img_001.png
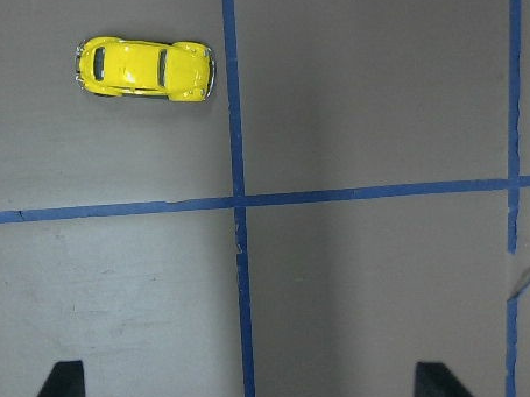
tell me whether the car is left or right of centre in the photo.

Left

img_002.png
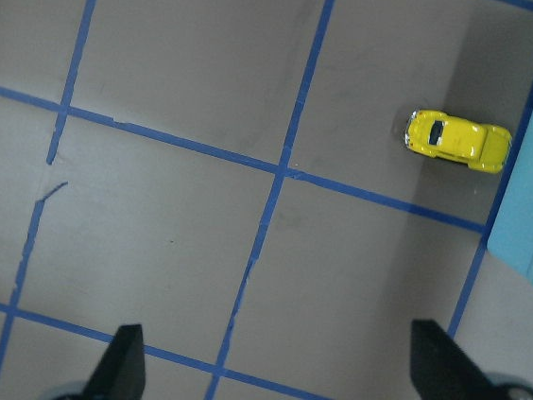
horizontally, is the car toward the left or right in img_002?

Right

